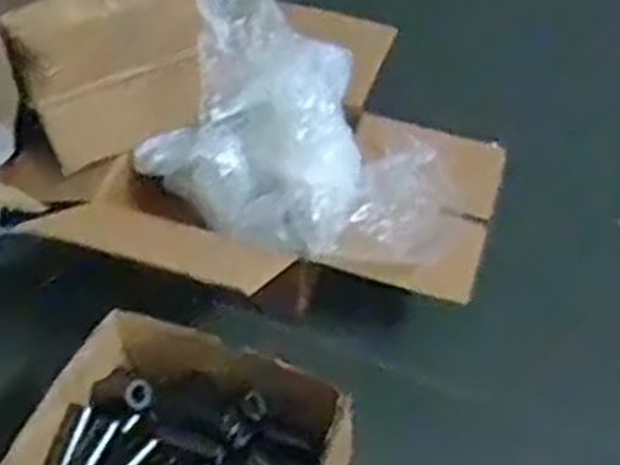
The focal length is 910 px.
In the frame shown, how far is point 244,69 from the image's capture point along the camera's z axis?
2.654 ft

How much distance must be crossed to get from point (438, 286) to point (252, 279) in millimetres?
166

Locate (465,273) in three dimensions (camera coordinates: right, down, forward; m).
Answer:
(0.138, 0.037, 0.802)

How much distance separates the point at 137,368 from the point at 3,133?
0.253 m

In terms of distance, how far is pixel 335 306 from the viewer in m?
0.807

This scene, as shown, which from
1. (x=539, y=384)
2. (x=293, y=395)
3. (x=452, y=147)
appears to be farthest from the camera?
(x=452, y=147)

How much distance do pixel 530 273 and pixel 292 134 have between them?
0.244 meters

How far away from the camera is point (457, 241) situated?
0.814m

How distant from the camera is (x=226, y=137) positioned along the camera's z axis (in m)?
0.810

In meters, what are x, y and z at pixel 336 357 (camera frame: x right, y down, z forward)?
(0.024, 0.112, 0.813)

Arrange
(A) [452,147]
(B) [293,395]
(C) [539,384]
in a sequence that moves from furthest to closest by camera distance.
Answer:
(A) [452,147] → (C) [539,384] → (B) [293,395]

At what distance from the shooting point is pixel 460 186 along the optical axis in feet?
2.780

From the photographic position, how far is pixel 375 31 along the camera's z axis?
0.960 meters

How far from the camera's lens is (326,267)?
79.8 cm

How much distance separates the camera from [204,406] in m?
0.650

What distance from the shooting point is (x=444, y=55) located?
0.921 m

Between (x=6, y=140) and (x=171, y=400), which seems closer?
(x=171, y=400)

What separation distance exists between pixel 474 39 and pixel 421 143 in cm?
11.3

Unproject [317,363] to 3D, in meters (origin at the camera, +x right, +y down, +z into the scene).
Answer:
(0.007, 0.119, 0.819)

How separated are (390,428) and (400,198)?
8.16 inches

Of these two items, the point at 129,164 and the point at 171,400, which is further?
the point at 129,164

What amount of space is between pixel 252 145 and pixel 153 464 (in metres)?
0.297

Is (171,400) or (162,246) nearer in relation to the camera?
(171,400)
